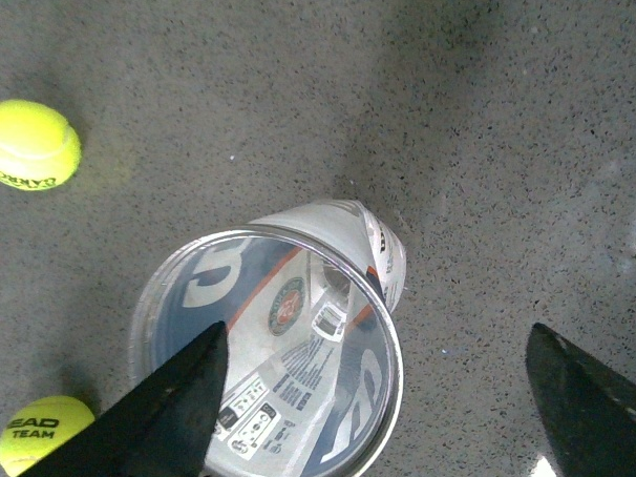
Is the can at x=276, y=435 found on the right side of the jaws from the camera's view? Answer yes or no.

no

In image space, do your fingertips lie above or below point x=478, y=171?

below

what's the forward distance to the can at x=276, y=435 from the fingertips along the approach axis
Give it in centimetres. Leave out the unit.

1.9

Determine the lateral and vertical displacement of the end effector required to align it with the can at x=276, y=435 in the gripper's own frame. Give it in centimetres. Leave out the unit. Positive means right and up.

(-3.0, -6.2)

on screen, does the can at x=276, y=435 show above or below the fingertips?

below

